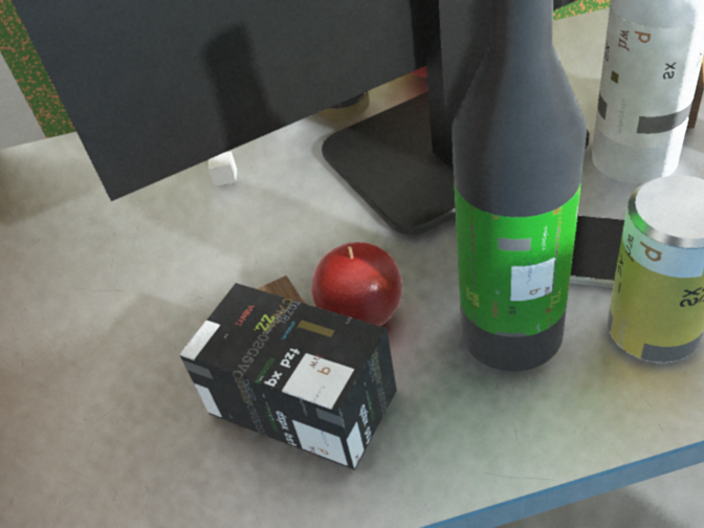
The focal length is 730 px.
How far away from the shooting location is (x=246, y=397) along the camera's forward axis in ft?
1.579

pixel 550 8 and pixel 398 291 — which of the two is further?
pixel 398 291

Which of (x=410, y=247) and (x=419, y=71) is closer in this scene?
(x=410, y=247)

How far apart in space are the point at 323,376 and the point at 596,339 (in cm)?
21.2

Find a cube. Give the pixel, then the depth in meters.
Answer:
(222, 170), 0.703 meters

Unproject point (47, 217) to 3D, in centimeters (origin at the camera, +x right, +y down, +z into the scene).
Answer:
(-29.0, -4.5, 71.7)

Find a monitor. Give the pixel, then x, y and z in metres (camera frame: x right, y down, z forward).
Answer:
(262, 80), at (-0.067, -0.138, 0.557)

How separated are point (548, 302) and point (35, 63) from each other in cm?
82.8

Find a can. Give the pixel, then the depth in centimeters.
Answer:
[671, 266], 43.8 centimeters

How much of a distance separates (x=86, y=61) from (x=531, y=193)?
0.298 m

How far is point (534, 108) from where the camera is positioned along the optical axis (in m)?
0.377

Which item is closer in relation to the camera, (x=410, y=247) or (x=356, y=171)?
(x=410, y=247)

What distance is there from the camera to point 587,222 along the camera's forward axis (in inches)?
23.74

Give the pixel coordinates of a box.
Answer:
(293, 373)

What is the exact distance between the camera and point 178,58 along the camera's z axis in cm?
51.4

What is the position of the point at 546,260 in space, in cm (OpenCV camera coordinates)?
(11.9, -0.2, 44.3)

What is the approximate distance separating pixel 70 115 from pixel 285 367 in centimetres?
22.3

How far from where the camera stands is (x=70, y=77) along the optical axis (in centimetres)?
48.5

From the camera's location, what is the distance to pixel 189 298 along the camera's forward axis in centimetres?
61.7

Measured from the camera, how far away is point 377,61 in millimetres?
600

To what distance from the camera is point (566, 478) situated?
0.460m
